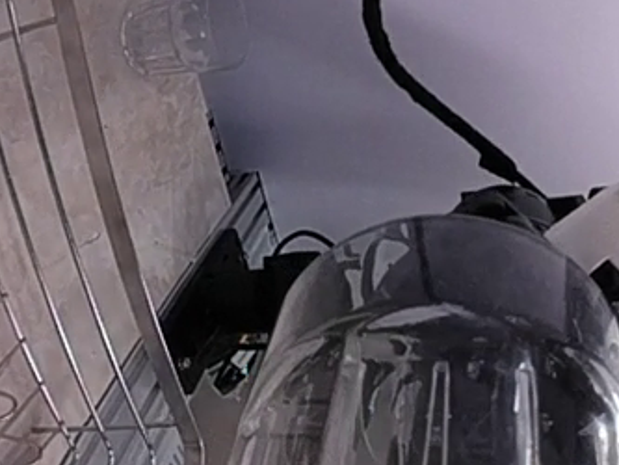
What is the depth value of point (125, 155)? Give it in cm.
Maybe 54.0 cm.
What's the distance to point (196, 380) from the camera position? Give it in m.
It's roughly 0.601 m from the lens.
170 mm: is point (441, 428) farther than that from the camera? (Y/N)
N
